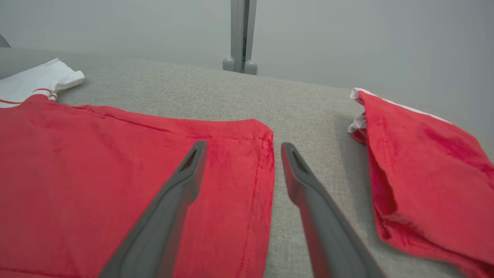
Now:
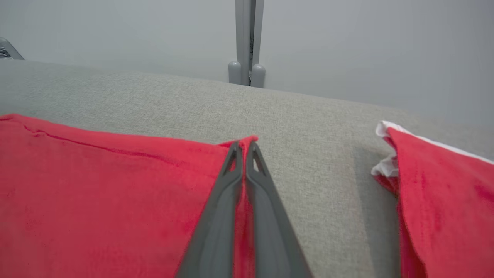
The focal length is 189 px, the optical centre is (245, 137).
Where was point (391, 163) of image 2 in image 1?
[362, 118]
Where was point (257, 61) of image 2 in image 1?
[249, 58]
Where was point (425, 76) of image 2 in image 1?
[397, 72]
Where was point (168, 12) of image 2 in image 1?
[167, 11]
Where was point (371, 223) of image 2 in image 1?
[349, 165]
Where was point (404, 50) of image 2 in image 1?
[378, 49]
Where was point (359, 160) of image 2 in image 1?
[338, 124]
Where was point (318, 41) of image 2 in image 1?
[304, 39]
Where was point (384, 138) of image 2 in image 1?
[356, 99]
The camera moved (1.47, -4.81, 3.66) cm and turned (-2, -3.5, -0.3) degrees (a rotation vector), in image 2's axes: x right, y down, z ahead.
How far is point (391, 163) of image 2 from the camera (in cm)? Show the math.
Same point in image 1: (362, 118)
Lens distortion: small
Without the rotation = (362, 118) rotated by (2, 3.5, 0.3) degrees = (379, 111)
Disparity in y = 111 - 163 = -52 px
Pixels from centre = 111 - 137 = -26 px
Depth = (focal length * move down - pixels from centre * move ahead) / disparity = (189 * (-4.81) - (-26) * 3.66) / (-52) = (-909.09 - (-95.16)) / (-52) = -813.93 / (-52) = 15.7 cm
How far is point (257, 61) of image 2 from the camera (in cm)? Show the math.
Same point in image 1: (249, 58)
Lens distortion: small
Without the rotation = (249, 58) rotated by (2, 3.5, 0.3) degrees = (261, 50)
Disparity in y = 50 - 61 = -11 px
Pixels from centre = 50 - 137 = -87 px
Depth = (focal length * move down - pixels from centre * move ahead) / disparity = (189 * (-4.81) - (-87) * 3.66) / (-11) = (-909.09 - (-318.42)) / (-11) = -590.67 / (-11) = 53.7 cm
